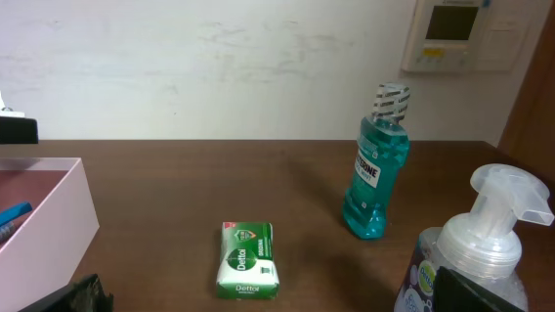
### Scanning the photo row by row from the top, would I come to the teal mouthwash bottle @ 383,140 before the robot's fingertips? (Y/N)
Y.

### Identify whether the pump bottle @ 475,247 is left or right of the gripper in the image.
The pump bottle @ 475,247? right.

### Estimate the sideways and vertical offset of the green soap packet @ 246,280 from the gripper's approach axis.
The gripper should go 1 cm left and 13 cm down.

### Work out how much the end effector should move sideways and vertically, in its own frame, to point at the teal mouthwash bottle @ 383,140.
It's 13 cm right and 3 cm down.

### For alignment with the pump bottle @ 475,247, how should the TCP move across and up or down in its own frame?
To center the pump bottle @ 475,247 on the tool axis, the gripper moves 13 cm right and 5 cm down.

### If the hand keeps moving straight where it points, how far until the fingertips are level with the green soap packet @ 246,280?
The green soap packet @ 246,280: 15 cm.

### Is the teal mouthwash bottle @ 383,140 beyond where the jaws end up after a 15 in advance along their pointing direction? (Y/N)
N

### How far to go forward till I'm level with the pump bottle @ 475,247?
Around 9 cm forward.

